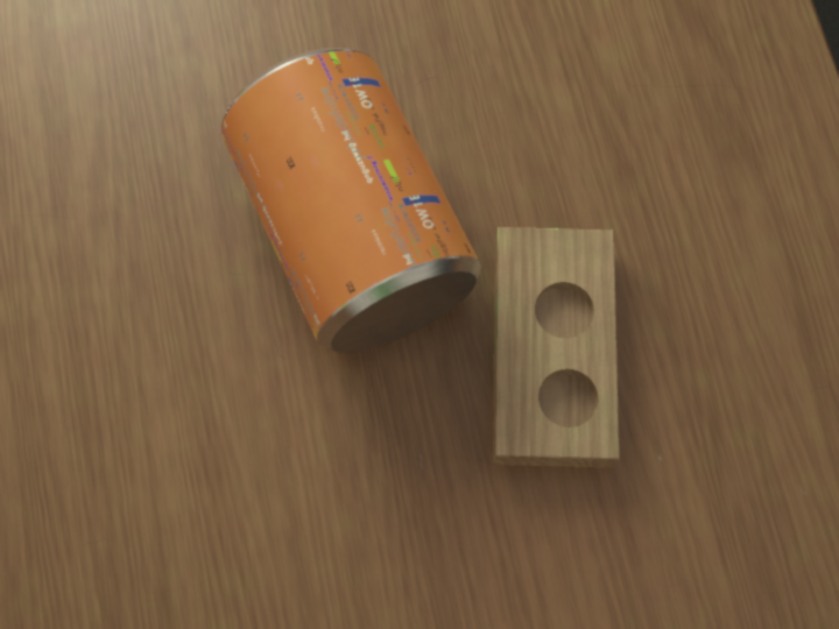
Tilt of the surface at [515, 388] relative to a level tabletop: 0°
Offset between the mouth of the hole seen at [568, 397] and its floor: 10 millimetres
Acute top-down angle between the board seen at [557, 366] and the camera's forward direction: 1°
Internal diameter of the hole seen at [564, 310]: 25 millimetres
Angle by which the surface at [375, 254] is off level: 8°
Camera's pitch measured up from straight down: 18°
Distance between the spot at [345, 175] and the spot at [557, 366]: 120 millimetres
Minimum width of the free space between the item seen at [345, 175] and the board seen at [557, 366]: 11 millimetres
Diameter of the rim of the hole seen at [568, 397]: 25 millimetres
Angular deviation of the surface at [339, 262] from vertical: 61°
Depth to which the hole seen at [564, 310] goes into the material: 8 millimetres
